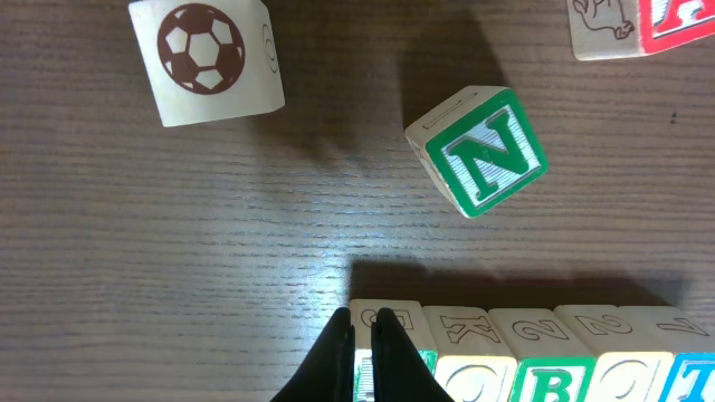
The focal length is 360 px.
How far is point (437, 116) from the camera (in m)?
0.117
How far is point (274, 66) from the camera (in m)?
0.102
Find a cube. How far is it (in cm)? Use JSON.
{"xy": [207, 45], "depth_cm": 8.9}
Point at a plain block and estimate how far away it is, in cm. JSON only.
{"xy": [475, 372], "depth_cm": 12.9}
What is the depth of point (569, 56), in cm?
12.7
